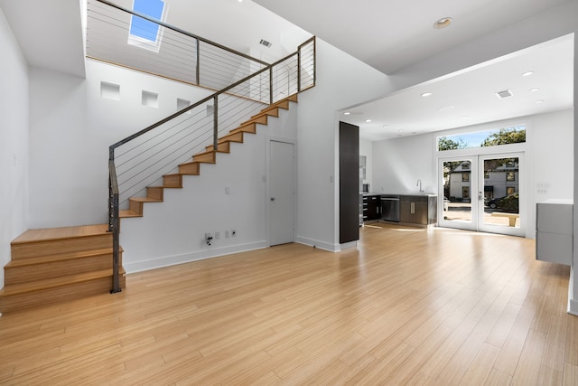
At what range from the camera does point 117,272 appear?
275cm

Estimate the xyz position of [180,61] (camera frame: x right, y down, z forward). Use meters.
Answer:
(-2.35, -2.84, 5.51)

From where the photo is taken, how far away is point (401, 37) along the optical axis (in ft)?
8.65

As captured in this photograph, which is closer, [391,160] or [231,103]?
[231,103]

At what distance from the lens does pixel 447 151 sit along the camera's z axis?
6.98m

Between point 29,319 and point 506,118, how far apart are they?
27.8 ft

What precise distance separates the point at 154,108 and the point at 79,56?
1214 millimetres

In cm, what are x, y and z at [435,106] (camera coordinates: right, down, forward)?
(273, -161, 475)

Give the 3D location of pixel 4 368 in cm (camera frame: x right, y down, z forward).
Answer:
(-177, 109, 159)

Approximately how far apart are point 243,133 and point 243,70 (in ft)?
8.66

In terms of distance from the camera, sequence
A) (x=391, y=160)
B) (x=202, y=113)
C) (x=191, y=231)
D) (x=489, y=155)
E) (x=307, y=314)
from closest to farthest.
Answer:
(x=307, y=314) < (x=191, y=231) < (x=202, y=113) < (x=489, y=155) < (x=391, y=160)

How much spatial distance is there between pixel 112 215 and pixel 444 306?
3.71 m

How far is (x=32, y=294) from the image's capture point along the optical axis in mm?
2377

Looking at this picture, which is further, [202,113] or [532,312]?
[202,113]

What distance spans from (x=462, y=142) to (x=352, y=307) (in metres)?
6.34

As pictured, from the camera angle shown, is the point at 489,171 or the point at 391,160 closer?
the point at 489,171

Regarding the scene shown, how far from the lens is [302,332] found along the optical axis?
6.56ft

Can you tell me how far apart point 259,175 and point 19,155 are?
10.2 ft

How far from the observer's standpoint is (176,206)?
3.73m

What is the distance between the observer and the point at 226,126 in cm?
505

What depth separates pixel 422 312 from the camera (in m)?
2.32

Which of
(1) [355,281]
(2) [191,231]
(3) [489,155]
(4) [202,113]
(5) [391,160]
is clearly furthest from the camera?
(5) [391,160]

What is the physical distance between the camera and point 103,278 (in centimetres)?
272
